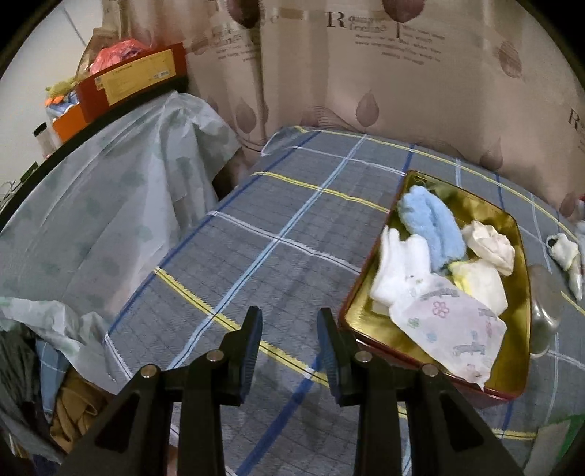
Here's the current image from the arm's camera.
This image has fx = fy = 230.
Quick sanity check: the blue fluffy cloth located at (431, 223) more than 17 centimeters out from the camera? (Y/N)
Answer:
Y
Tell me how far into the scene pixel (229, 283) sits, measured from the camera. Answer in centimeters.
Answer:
22.1 centimeters
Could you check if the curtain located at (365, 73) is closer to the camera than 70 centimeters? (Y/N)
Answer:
Y
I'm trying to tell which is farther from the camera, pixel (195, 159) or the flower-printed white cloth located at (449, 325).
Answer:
pixel (195, 159)
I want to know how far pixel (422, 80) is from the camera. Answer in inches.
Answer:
10.8 inches
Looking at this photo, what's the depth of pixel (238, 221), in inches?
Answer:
11.0 inches
